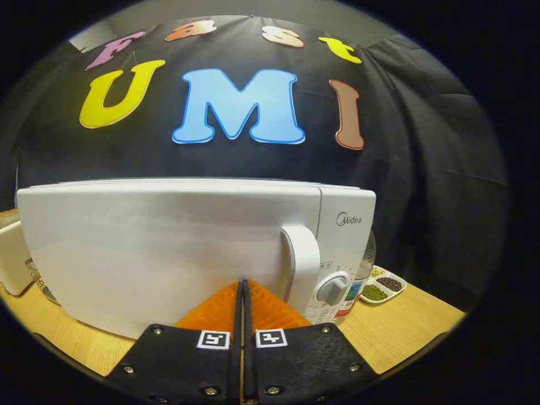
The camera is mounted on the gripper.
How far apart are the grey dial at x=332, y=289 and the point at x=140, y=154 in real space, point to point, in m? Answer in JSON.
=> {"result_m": 0.510}
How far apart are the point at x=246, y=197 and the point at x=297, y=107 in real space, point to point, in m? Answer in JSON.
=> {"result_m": 0.460}
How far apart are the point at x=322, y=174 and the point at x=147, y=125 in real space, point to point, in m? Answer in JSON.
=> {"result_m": 0.511}
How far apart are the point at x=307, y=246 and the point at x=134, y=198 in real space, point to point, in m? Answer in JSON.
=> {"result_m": 0.123}
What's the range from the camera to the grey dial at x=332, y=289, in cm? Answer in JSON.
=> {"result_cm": 15.9}
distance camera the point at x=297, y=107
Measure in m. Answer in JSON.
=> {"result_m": 0.454}
